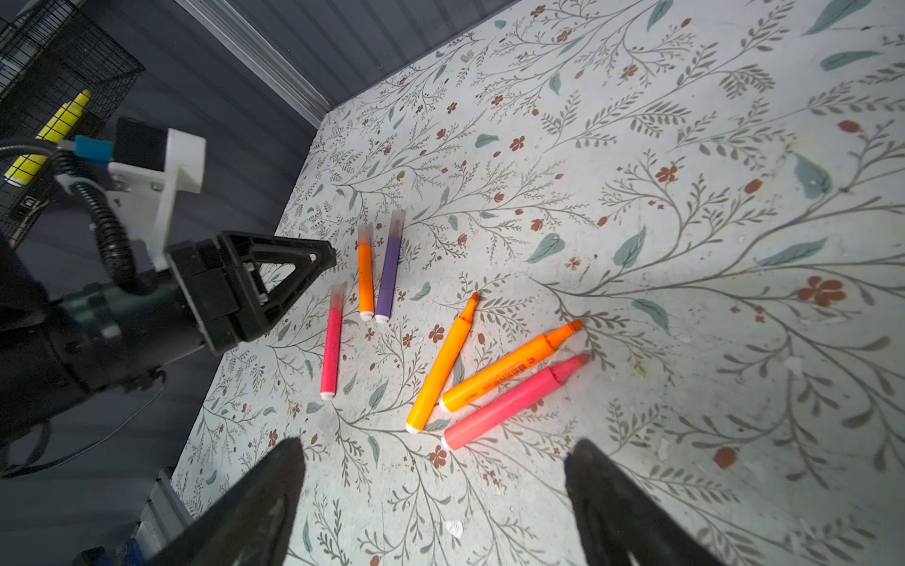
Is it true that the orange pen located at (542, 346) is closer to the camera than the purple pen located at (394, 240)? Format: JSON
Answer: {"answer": "yes"}
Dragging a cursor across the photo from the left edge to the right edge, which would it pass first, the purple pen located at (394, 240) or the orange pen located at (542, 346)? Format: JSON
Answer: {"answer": "the purple pen"}
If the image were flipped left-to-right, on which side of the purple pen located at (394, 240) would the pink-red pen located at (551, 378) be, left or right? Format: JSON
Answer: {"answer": "left"}
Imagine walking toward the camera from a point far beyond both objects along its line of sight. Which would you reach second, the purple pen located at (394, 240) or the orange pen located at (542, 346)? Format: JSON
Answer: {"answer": "the orange pen"}
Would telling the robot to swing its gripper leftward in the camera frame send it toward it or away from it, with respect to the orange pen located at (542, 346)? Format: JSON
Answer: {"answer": "away from it"}
